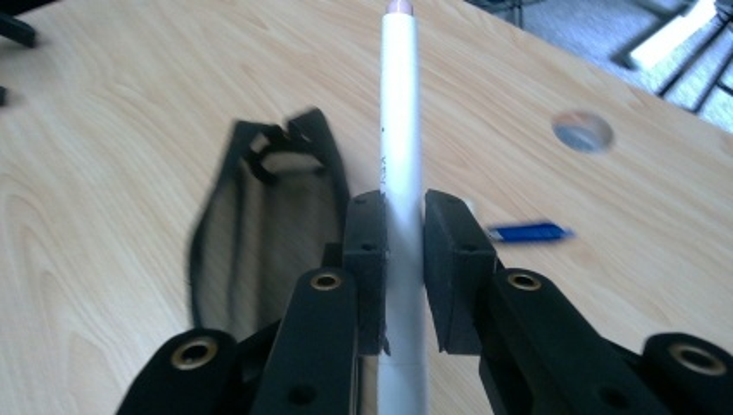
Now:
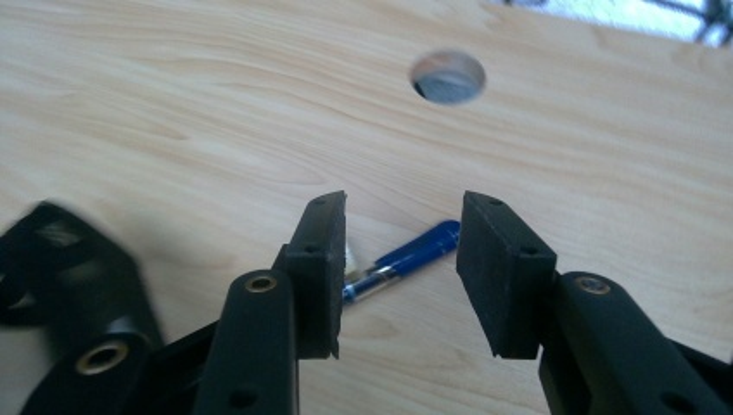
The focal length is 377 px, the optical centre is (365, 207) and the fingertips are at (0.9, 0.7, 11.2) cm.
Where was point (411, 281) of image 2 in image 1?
[507, 251]
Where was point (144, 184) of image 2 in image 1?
[346, 125]
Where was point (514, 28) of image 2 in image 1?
[652, 114]
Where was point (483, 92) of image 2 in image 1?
[608, 151]
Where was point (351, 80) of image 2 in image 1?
[508, 109]
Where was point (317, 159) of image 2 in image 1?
[466, 151]
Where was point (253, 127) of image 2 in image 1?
[428, 115]
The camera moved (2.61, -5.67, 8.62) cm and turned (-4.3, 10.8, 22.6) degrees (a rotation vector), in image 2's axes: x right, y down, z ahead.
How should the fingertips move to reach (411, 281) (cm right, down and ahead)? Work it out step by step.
In image 1: (507, 251)
Lens distortion: small
With the camera's turn undone = (507, 251) rotated by (4.3, -10.8, -22.6) degrees = (432, 180)
Disparity in y = 180 - 281 = -101 px
Pixels from centre = 180 - 207 = -27 px
Depth = (focal length · move down - pixels from centre · move ahead) / disparity = (377 · (-5.67) - (-27) · 8.62) / (-101) = (-2137.59 - (-232.74)) / (-101) = -1904.85 / (-101) = 18.9 cm
Right of the camera = (x - centre x) · depth / focal length = (411 - 365) · 18.9 / 377 = 2.3 cm
Down from the camera = (y - centre y) · depth / focal length = (281 - 207) · 18.9 / 377 = 3.7 cm
Offset = (right, down, depth) - fingertips = (2.3, 3.7, 18.9) - (0.9, 0.7, 11.2) = (1.4, 3.0, 7.7) cm
If I closed now, would that point be between the fingertips? no
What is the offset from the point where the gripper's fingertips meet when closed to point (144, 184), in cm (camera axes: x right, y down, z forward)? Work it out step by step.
In image 1: (346, 125)
Lens distortion: small
With the camera's turn undone = (346, 125) rotated by (4.3, -10.8, -22.6) degrees = (236, 121)
Disparity in x = 236 - 144 = 92 px
Pixels from centre = 236 - 365 = -129 px
Depth = (focal length · move right - pixels from centre · move ahead) / disparity = (377 · 2.61 - (-129) · 8.62) / 92 = (983.97 - (-1111.98)) / 92 = 2095.95 / 92 = 22.8 cm
Right of the camera = (x - centre x) · depth / focal length = (144 - 365) · 22.8 / 377 = -13.4 cm
Down from the camera = (y - centre y) · depth / focal length = (184 - 207) · 22.8 / 377 = -1.4 cm
Offset = (right, down, depth) - fingertips = (-13.4, -1.4, 22.8) - (0.9, 0.7, 11.2) = (-14.3, -2.1, 11.6) cm
If I closed now, would that point be between the fingertips? no
